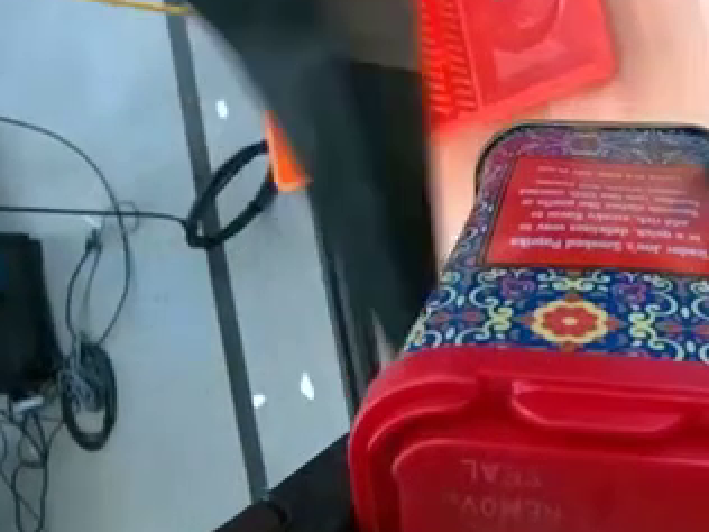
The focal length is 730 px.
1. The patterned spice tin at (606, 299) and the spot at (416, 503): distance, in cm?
2.6
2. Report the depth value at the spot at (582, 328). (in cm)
6.4
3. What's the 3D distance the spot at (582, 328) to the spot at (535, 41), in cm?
38.4
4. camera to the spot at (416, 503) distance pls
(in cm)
6.4
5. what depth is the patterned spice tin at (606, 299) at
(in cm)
6.8
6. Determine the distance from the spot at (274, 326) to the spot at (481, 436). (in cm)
173.0
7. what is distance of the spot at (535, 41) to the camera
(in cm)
41.4
